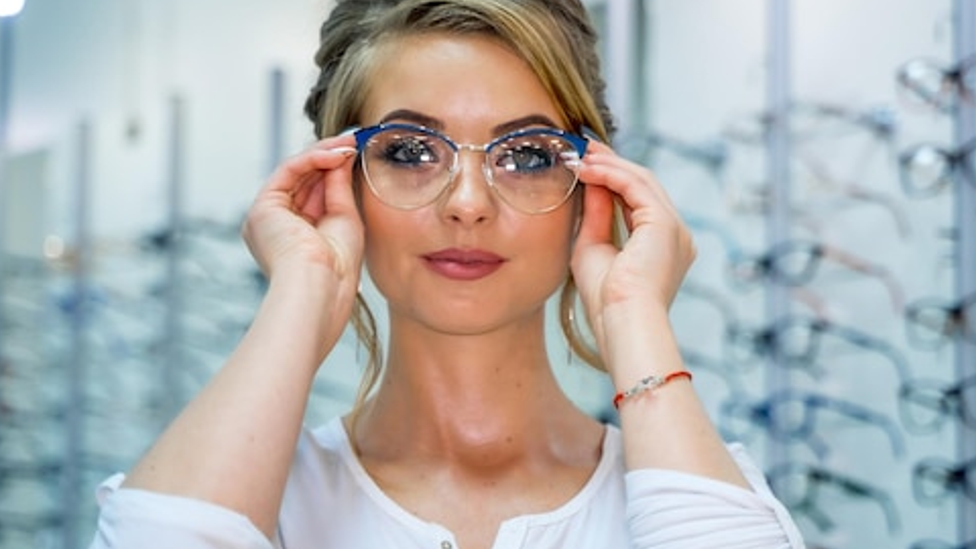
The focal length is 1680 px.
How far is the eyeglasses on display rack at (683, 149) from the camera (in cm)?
506.6
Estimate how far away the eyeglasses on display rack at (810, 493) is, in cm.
461.7
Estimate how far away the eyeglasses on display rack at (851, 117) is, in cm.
468.4
